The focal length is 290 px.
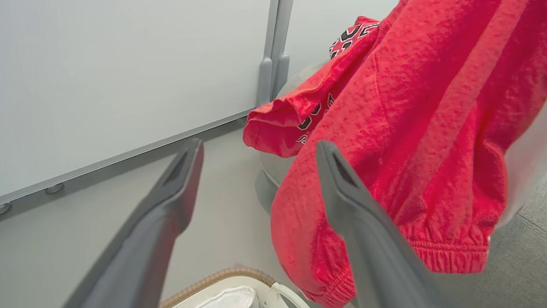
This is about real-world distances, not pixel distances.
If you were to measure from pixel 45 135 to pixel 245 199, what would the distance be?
43.6cm

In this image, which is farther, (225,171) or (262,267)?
(225,171)

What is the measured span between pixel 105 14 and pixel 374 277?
556 mm

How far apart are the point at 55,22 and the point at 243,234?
52.1 cm

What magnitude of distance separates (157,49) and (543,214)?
25.23 inches

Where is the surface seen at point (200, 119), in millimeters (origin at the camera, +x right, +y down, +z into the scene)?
(-196, -93, 740)

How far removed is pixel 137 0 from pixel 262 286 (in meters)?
0.516

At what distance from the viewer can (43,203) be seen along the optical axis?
1.912 feet

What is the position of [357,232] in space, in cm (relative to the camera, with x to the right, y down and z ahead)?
(2.2, 2.0, 7.6)

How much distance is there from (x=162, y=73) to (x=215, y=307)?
458 millimetres

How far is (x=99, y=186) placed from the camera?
2.115 feet

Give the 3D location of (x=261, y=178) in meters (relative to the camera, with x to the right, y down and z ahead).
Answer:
(-0.032, 0.063, 0.748)

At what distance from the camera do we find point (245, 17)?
0.649 meters

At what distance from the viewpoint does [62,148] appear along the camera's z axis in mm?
523

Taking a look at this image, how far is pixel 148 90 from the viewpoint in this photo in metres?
0.582

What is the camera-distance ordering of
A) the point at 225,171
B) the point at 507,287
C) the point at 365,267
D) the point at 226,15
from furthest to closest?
the point at 225,171 > the point at 226,15 > the point at 507,287 > the point at 365,267

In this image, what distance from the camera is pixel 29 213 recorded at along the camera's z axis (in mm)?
561

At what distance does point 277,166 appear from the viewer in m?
0.547

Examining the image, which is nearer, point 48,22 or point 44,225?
point 48,22

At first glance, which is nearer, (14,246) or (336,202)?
(336,202)

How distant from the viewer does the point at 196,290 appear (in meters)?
0.379

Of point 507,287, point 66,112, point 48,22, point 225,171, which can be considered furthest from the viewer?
point 225,171

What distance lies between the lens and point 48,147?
1.650 feet
